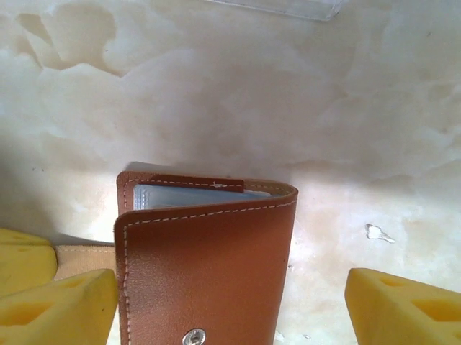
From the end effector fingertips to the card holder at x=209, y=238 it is 1.6 centimetres.
